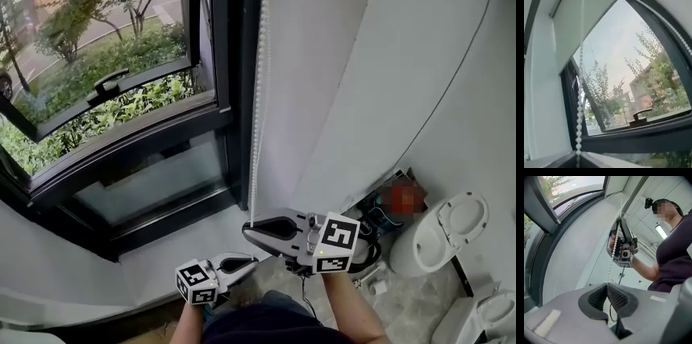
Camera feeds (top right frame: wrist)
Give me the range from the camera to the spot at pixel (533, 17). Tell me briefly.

Approximately 1.156 m.

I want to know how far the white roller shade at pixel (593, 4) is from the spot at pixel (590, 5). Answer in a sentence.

That's roughly 0.031 m.

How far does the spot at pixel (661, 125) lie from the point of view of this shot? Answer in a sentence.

The camera is 0.338 m from the spot at pixel (661, 125).

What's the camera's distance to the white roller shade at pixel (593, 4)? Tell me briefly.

0.603 m.

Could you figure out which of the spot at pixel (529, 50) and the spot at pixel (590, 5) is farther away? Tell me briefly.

the spot at pixel (529, 50)

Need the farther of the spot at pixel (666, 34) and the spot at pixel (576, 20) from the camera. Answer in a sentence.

The more distant is the spot at pixel (576, 20).

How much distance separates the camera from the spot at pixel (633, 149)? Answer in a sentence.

I'd estimate 0.385 m.

